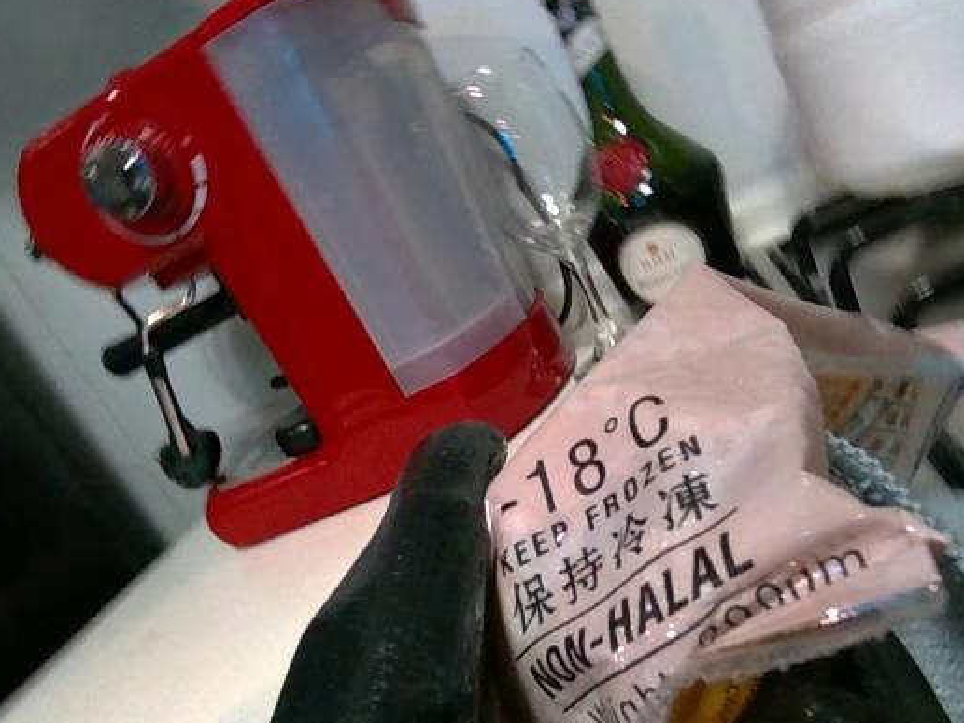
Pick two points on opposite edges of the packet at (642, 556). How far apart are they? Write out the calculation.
Real size ≈ 3.0 cm
Edge pixels: (546, 419), (745, 704)
Size in pixels = √((745 - 546)² + (704 - 419)²) = 348 px
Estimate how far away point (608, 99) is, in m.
0.47
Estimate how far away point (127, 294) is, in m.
0.55
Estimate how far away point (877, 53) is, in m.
0.31
